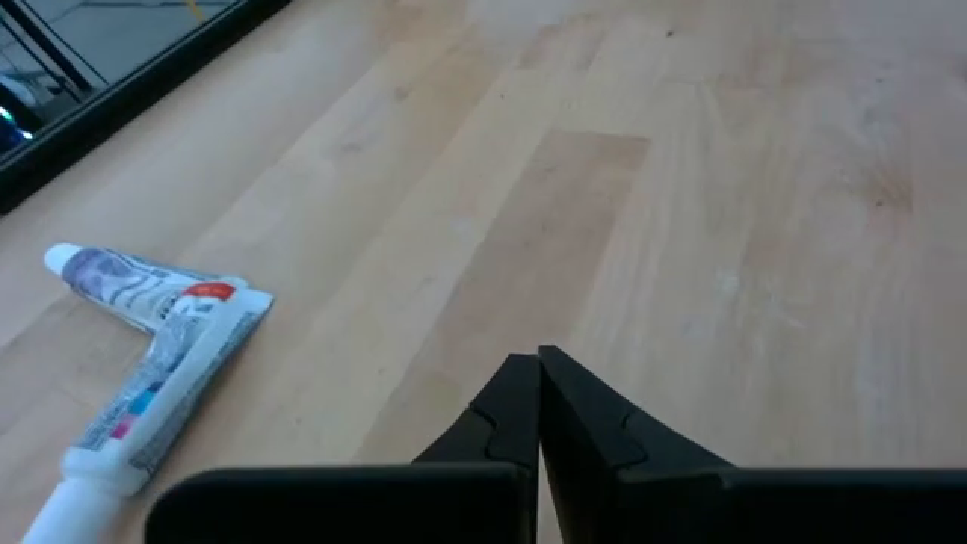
For a student exercise: find the displacement, in the gripper frame, from the fingertips to the white cap at (82, 506). No need to be exact. Answer in a sentence.
Answer: Your fingertips get to the white cap at (82, 506) if you move the hand 131 mm left, 59 mm down and 16 mm forward.
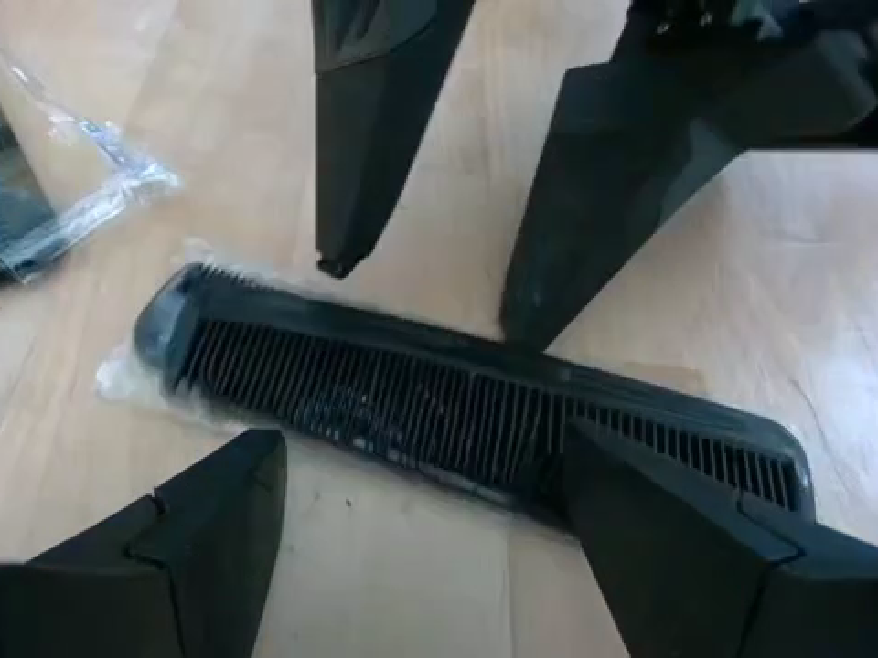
For a student exercise: find the displacement, in the gripper frame, from the fingertips to the black comb at (452, 404). No need to be exact. Answer in a sentence.
Answer: Your fingertips get to the black comb at (452, 404) if you move the hand 5 mm right, 8 mm up and 2 mm back.
